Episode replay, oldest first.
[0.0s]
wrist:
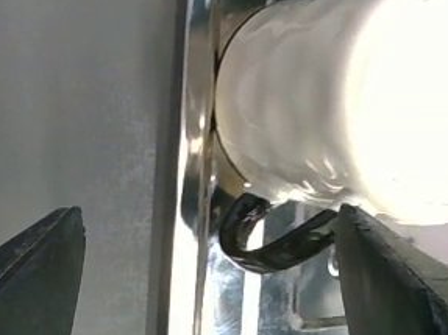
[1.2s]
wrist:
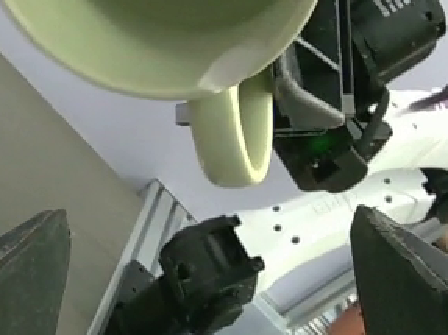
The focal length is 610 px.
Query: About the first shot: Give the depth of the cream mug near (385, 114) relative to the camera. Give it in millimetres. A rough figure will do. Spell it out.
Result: one hundred eighty-six millimetres
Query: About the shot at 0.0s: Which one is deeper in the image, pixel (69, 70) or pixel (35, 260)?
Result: pixel (69, 70)
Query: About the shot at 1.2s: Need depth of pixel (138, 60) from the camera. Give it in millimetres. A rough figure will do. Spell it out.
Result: one hundred sixty-five millimetres
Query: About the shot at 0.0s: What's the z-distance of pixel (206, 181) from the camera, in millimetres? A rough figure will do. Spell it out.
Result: two hundred fifty-five millimetres
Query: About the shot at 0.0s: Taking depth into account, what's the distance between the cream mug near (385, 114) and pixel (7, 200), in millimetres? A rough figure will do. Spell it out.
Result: one hundred thirty-seven millimetres
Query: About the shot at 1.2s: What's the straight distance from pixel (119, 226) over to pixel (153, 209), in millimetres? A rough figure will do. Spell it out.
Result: one hundred millimetres
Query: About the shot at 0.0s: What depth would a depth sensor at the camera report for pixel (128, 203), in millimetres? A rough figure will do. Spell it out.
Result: two hundred forty-four millimetres
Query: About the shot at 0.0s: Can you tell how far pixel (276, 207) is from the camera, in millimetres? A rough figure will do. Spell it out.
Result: two hundred seventy-three millimetres
